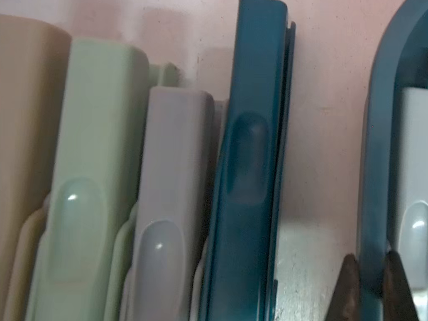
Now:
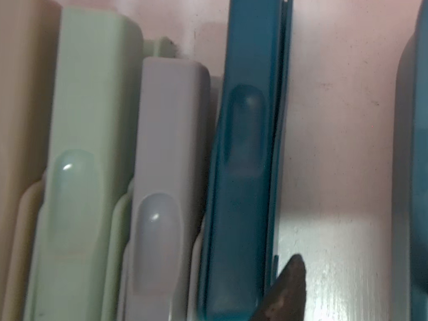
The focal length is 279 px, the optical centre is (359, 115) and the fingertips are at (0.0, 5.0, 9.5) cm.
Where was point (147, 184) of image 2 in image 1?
[150, 212]
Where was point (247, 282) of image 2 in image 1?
[247, 309]
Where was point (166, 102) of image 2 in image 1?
[171, 131]
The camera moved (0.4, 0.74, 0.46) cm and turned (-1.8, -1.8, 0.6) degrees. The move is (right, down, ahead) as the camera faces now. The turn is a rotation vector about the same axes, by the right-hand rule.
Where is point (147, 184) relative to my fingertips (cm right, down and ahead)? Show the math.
Match in image 1: (150, 212)
Lens distortion: small
Without the rotation = (150, 212) rotated by (1.8, 1.8, -0.6) degrees = (166, 202)
Parallax in x = 166 - 147 = 19 px
Pixels from centre = 166 - 359 = -193 px
Depth = (focal length · move right - pixels from centre · move ahead) / parallax = (279 · 0.4 - (-193) · 0.46) / 19 = (111.6 - (-88.78)) / 19 = 200.38 / 19 = 10.5 cm
Right of the camera = (x - centre x) · depth / focal length = (147 - 359) · 10.5 / 279 = -8.0 cm
Down from the camera = (y - centre y) · depth / focal length = (184 - 115) · 10.5 / 279 = 2.6 cm
From the fingertips = (right, down, depth) - fingertips = (-8.0, 2.6, 10.5) - (0.0, 5.0, 9.5) = (-8.0, -2.4, 1.0) cm
Between the fingers? no
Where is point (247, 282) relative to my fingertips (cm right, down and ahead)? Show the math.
Match in image 1: (247, 309)
Lens distortion: small
Without the rotation = (247, 309) rotated by (1.8, 1.8, -0.6) degrees = (261, 295)
Parallax in x = 261 - 247 = 14 px
Pixels from centre = 261 - 359 = -98 px
Depth = (focal length · move right - pixels from centre · move ahead) / parallax = (279 · 0.4 - (-98) · 0.46) / 14 = (111.6 - (-45.08)) / 14 = 156.68 / 14 = 11.2 cm
Right of the camera ≈ -4.5 cm
Down from the camera ≈ 6.3 cm
From the fingertips = (right, down, depth) - fingertips = (-4.5, 6.3, 11.2) - (0.0, 5.0, 9.5) = (-4.5, 1.3, 1.7) cm
Between the fingers? no
